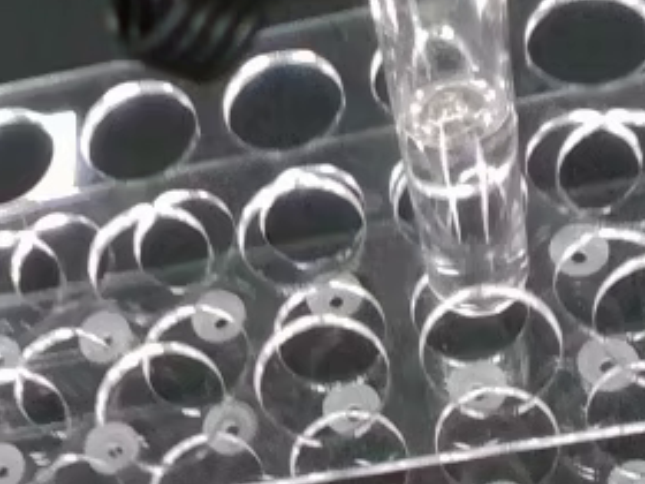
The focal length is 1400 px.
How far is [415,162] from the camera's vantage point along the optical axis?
0.668 feet

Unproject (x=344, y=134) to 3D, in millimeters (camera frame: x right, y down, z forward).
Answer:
(3, -17, 232)

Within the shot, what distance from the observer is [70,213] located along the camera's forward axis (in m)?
0.245

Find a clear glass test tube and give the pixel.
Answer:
[457,109]

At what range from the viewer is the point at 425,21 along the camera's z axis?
176 mm

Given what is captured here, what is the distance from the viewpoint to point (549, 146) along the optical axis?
0.238 m

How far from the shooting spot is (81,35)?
33.5cm

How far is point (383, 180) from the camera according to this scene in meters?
0.237

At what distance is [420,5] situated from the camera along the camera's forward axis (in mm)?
174

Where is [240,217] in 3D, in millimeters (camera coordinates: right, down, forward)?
(-14, -4, 239)

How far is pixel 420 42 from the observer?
0.180m
